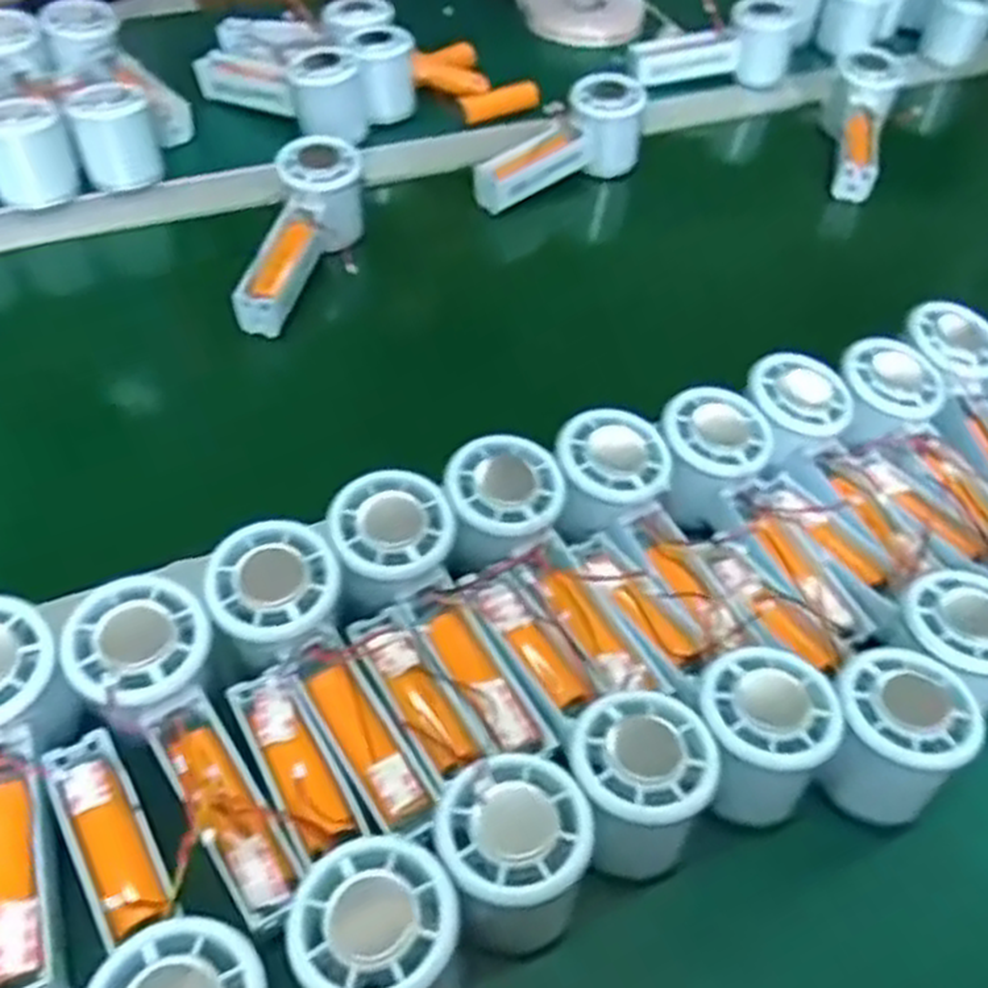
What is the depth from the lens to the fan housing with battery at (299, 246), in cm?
62.8
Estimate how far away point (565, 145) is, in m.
0.701
